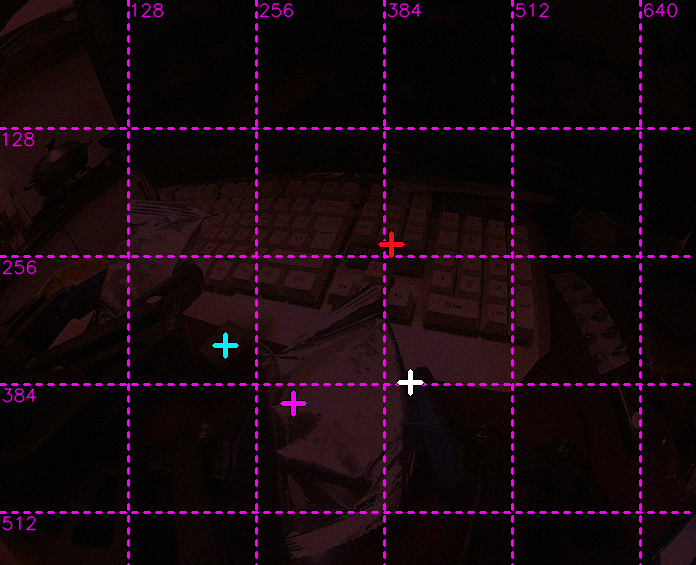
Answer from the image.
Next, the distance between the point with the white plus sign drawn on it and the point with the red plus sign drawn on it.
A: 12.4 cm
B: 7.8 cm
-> A
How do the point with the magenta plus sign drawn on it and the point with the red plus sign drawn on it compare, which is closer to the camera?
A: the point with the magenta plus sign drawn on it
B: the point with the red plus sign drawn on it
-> A
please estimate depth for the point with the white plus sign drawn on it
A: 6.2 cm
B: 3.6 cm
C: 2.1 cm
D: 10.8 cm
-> D
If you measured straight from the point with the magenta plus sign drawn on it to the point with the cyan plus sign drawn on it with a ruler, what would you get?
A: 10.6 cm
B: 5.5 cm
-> A
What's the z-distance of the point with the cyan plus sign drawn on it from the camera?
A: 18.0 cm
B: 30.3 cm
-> A
